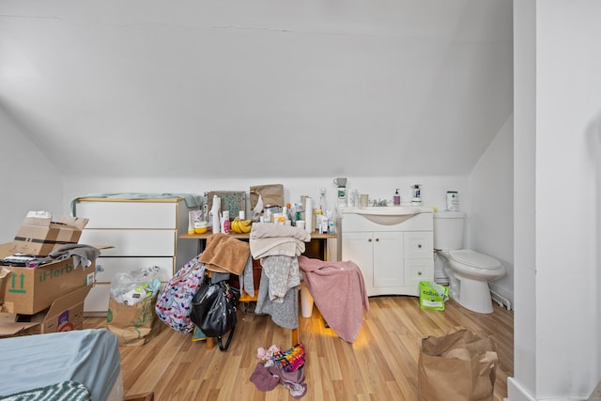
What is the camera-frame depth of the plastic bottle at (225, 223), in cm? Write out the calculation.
Edges: (225, 210), (225, 233)
Physical size across the view: about 21.1 cm
Size in the image = 233 - 210 = 23 px
Focal length: about 240 px
Depth = focal length * physical size / size in the image = 240 * 21.1 / 23 = 220.2 cm
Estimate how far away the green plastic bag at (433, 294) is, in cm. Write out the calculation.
Edges: (433, 281), (433, 310)
Physical size across the view: about 26.9 cm
Size in the image = 310 - 281 = 29 px
Depth = focal length * physical size / size in the image = 240 * 26.9 / 29 = 222.6 cm
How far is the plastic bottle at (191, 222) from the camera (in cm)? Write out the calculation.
Edges: (191, 210), (190, 234)
Physical size across the view: about 22.4 cm
Size in the image = sqrt((191 - 190)^2 + (234 - 210)^2) = 24 px
Depth = focal length * physical size / size in the image = 240 * 22.4 / 24 = 224.0 cm
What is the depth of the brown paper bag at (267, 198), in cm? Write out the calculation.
Edges: (249, 196), (284, 196)
Physical size across the view: about 37.2 cm
Size in the image = 284 - 249 = 35 px
Depth = focal length * physical size / size in the image = 240 * 37.2 / 35 = 255.1 cm
